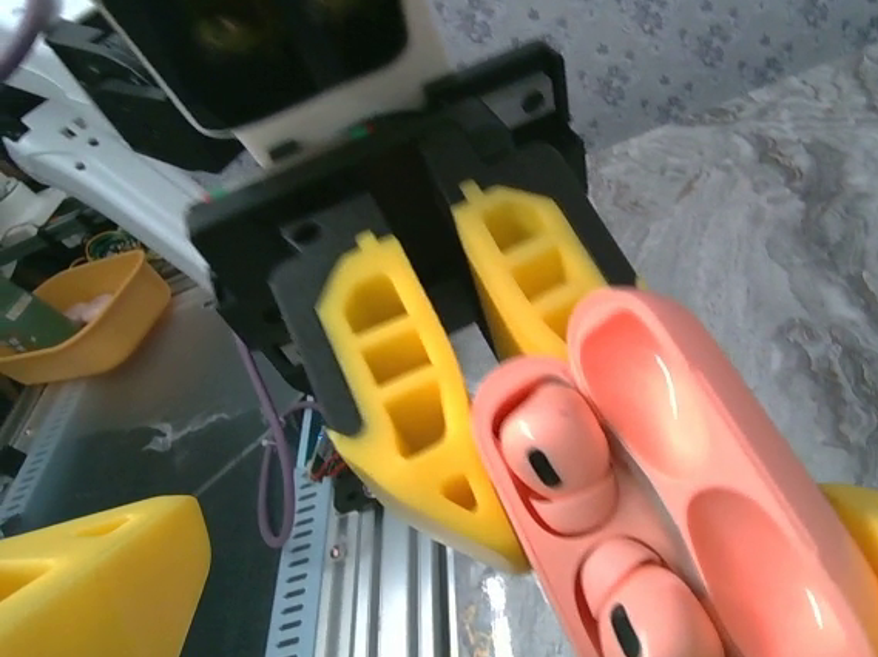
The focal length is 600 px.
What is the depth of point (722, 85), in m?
0.702
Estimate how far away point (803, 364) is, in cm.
41.0
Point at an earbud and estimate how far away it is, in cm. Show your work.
Location: (553, 440)
Endpoints: (527, 398), (599, 524)
Size in the image = sqrt((599 - 527)**2 + (524 - 398)**2) = 145 px
True size ~ 2.1 cm
Depth = focal length * true size / size in the image = 600 * 2.1 / 145 = 8.7 cm
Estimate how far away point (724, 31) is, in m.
0.658
